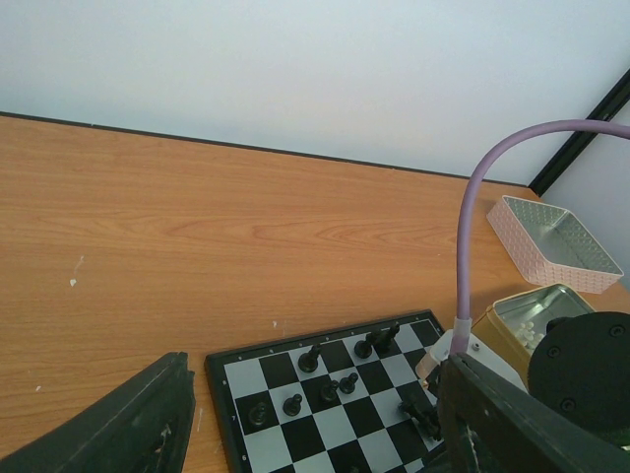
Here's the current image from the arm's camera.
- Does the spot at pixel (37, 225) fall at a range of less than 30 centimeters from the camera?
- no
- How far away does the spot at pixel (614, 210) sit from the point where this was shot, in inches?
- 31.0 inches
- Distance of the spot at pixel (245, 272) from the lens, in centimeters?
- 45.5 centimeters
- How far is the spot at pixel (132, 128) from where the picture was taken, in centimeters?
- 61.9 centimeters
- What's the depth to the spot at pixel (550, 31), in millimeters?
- 660 millimeters
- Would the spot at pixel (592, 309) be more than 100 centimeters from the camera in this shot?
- no
